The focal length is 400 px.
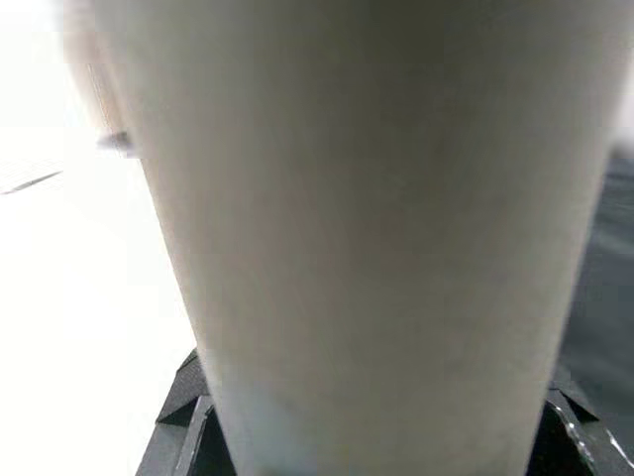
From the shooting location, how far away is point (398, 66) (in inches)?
1.25

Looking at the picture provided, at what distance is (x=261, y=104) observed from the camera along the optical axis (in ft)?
0.110

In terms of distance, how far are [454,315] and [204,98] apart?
0.032 meters

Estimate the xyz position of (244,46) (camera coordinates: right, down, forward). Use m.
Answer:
(-0.006, -0.015, 0.032)

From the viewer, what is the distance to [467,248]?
0.124 ft

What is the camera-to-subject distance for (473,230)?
0.121 ft

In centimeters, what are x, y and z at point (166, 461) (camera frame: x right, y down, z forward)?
(-2.3, 3.5, 6.0)

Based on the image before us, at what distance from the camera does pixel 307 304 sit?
41 mm

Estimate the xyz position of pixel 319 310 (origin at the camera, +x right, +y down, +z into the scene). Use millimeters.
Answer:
(0, 8, 41)

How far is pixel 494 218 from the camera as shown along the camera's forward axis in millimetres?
37

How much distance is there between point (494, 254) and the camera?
38mm

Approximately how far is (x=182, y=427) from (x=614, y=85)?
0.069 m

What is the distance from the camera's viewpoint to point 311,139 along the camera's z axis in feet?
0.112

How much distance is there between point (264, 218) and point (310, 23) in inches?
0.68

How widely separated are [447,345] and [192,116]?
0.035 meters

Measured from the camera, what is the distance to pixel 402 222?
1.41 inches
